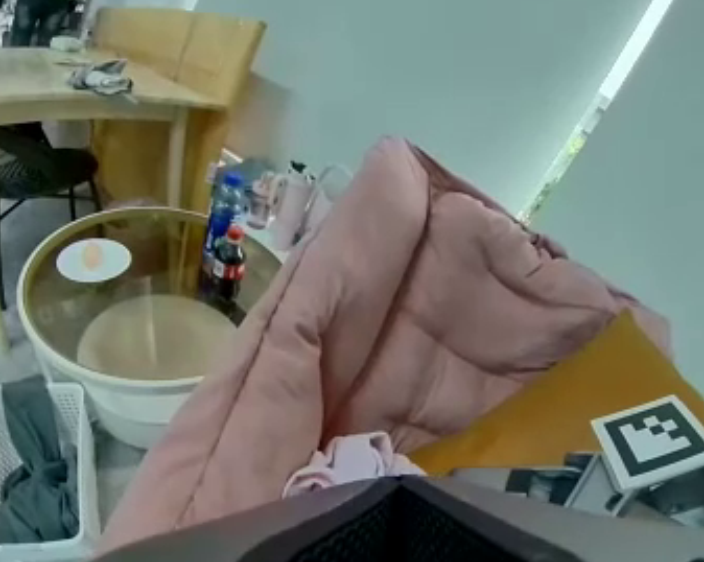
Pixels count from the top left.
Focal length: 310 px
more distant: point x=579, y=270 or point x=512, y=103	Point x=512, y=103
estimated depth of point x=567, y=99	0.648 m
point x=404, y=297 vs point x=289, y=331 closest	Point x=289, y=331
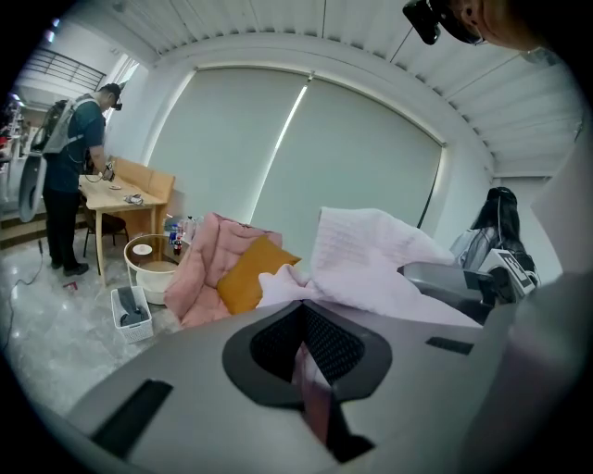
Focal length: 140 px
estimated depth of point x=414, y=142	1.145 m
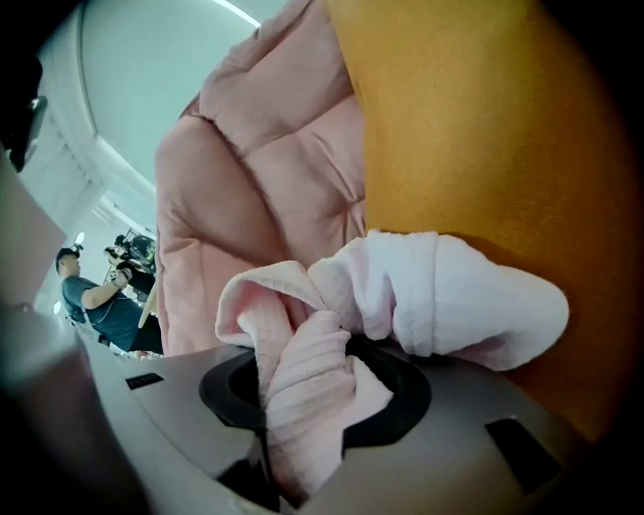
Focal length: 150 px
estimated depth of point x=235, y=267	0.187 m
